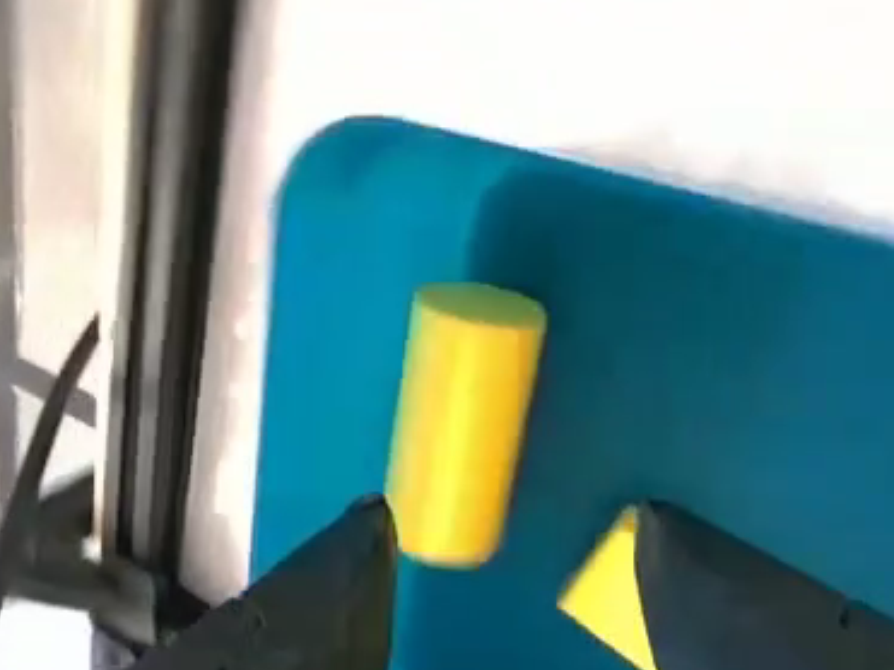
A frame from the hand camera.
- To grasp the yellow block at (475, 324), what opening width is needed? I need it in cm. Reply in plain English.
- My estimate is 2.9 centimeters.
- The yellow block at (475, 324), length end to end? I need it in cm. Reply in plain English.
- About 7.1 centimeters, I think.
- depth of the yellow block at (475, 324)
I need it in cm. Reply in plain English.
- That's 17.1 centimeters.
